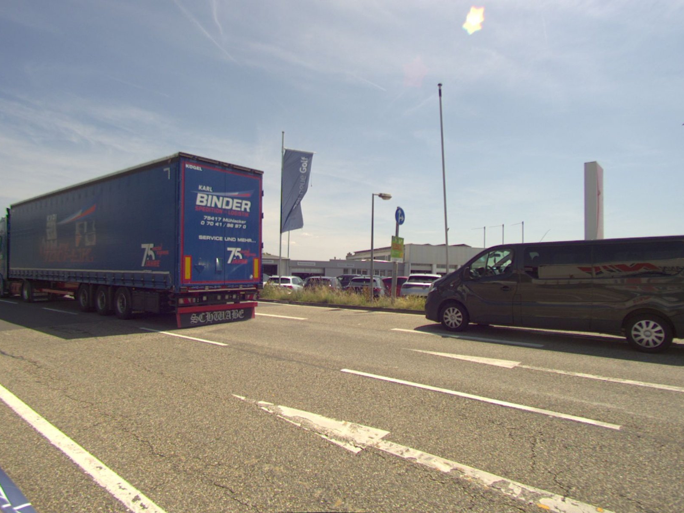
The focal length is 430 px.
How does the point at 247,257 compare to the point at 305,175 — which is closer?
the point at 247,257

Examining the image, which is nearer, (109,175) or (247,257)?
(247,257)

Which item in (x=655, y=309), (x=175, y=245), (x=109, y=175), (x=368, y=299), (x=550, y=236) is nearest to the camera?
(x=655, y=309)

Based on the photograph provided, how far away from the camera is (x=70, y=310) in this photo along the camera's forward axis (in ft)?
39.1

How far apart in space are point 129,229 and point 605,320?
1085cm

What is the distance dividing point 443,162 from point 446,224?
6.88 feet

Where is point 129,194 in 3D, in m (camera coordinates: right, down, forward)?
(-5.63, -1.60, 11.07)

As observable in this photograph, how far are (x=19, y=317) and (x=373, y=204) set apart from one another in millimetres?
11028

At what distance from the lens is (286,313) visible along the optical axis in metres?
11.1

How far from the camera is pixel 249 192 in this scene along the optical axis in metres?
10.6

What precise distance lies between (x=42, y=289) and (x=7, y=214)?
17.5 ft

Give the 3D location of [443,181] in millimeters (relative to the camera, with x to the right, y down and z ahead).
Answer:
(3467, -2479, 14740)

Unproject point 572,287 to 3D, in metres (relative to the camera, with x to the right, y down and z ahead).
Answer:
(4.24, 0.56, 8.01)

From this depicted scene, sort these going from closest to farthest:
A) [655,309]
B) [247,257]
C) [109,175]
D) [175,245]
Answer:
[655,309], [175,245], [247,257], [109,175]

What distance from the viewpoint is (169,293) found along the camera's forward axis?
993cm

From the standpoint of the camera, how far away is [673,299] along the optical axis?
278 inches

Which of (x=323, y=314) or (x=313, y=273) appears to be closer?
(x=323, y=314)

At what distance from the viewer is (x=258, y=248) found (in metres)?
10.8

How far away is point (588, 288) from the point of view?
26.0 ft

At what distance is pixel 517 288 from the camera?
8649 millimetres

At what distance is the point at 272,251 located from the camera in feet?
36.8

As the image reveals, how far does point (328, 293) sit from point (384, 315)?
5.46 metres

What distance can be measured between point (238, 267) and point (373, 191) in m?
6.91
